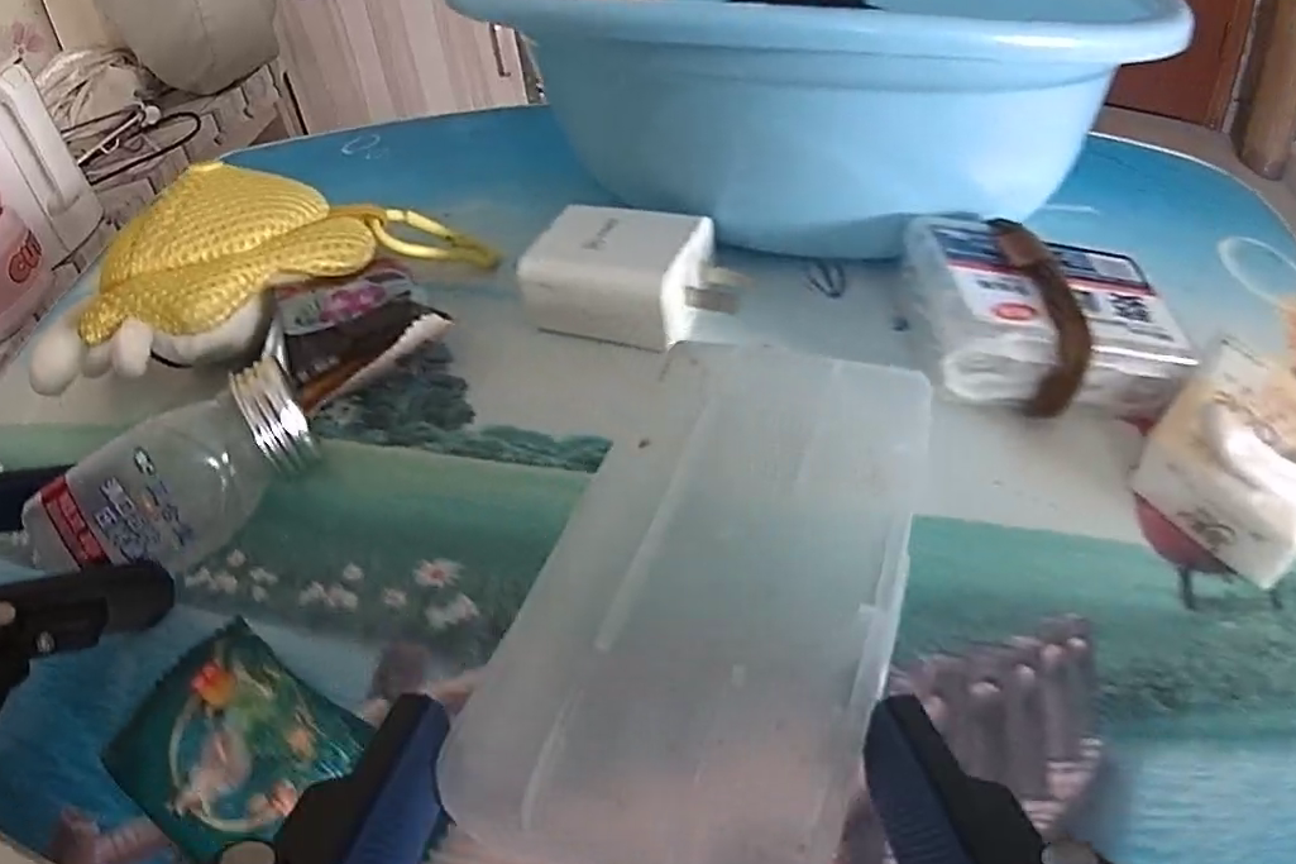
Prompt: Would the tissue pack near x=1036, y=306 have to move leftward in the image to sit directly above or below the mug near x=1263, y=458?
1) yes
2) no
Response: 2

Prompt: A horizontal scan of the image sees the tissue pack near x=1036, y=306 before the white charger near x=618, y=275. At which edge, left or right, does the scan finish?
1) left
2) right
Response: 1

